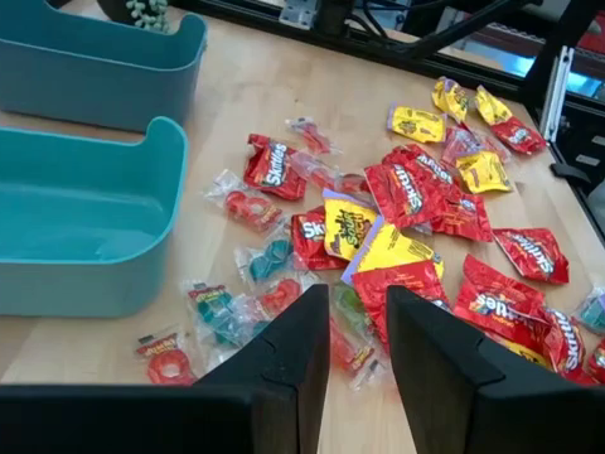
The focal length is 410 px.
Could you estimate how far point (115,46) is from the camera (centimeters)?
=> It's roughly 46.9 centimeters from the lens.
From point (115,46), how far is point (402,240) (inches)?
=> 15.1 inches or so.
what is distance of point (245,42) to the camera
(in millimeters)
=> Point (245,42) sits about 619 millimeters away.
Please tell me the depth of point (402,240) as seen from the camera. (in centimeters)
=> 36.4 centimeters from the camera.
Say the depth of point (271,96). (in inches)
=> Roughly 20.7 inches.
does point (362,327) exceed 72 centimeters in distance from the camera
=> No
